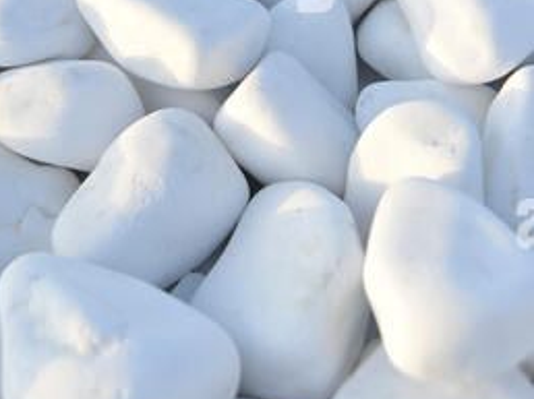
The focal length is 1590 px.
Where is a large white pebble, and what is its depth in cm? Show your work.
Position in the image: (108, 350)
Opposite edges: (1, 319), (236, 387)
Apparent span = √((236 − 1)² + (387 − 319)²) = 245 px
Real span ≈ 6.5 cm
Distance from the camera = focal length × real span / apparent span = 1590 × 6.5 / 245 = 42.2 cm
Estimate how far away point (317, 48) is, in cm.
52.2
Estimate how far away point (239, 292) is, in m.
0.450
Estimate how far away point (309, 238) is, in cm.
45.2
